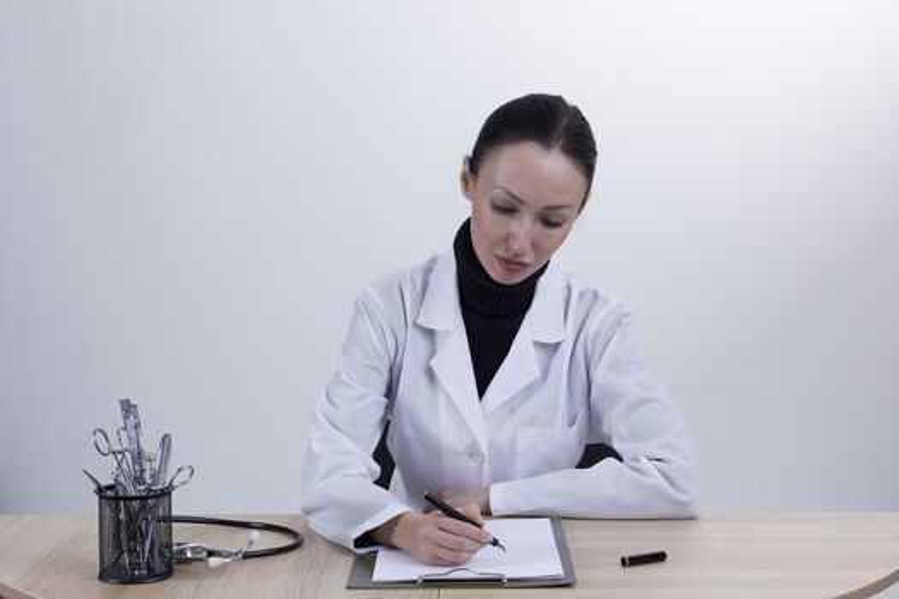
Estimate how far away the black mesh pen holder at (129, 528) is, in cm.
168.3
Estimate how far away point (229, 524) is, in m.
1.98
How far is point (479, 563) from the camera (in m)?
1.67
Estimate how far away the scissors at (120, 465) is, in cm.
171.3
